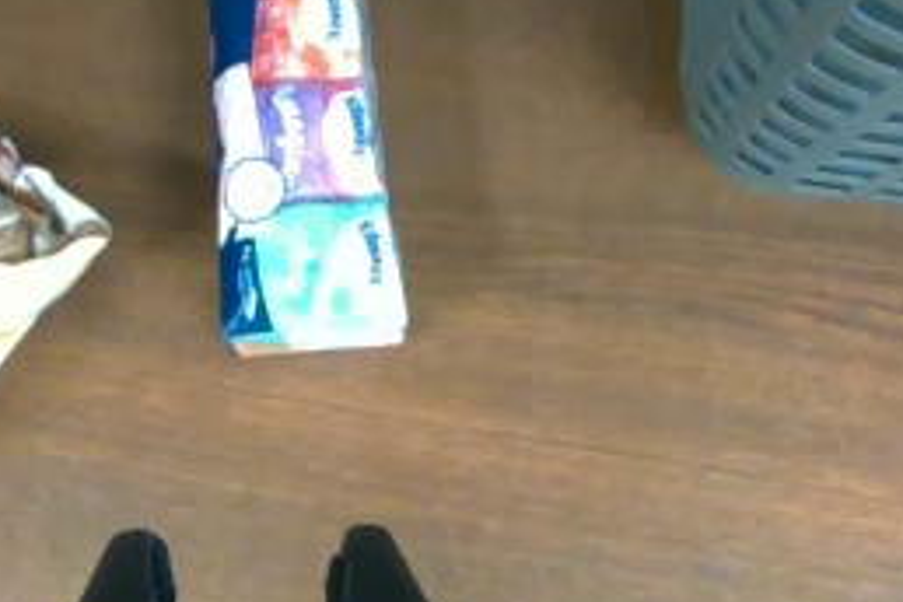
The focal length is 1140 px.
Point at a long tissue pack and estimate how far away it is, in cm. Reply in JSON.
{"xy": [313, 257], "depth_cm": 45.1}
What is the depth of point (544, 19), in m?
0.541
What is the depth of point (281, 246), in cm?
45.2
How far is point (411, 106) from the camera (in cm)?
53.1
